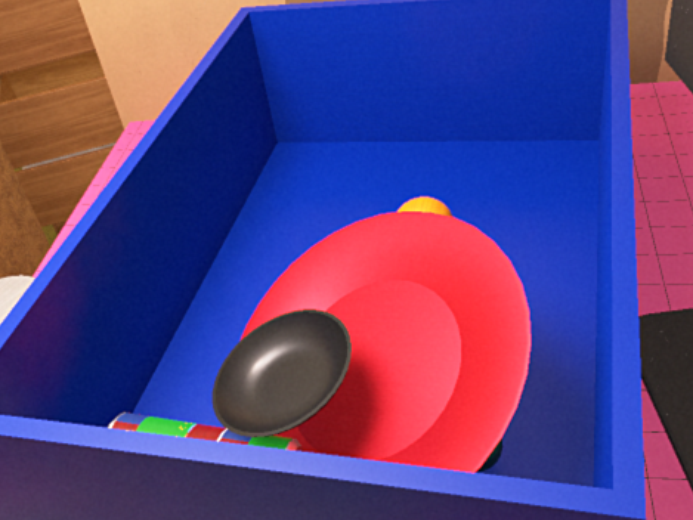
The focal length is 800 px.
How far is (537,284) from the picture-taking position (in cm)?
73.5

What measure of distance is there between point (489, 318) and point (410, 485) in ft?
0.589

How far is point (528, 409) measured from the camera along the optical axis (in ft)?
2.052

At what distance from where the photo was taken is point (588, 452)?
0.588 meters

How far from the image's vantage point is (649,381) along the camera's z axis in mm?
625

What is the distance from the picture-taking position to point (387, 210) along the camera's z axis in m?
0.854

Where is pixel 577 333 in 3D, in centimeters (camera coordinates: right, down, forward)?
(19.2, 6.1, 68.2)

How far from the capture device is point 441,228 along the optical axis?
59.7 centimetres

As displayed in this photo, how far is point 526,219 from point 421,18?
238 millimetres

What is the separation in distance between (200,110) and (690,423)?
0.509 m

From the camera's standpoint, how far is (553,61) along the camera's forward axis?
85.5cm

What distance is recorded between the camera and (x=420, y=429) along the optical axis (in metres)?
0.536

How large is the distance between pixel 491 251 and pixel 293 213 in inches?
13.91

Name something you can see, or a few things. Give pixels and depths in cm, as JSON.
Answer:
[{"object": "bowl", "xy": [282, 373], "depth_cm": 57.7}]

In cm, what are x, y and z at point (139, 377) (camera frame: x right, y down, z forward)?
(-18.0, 10.2, 68.6)
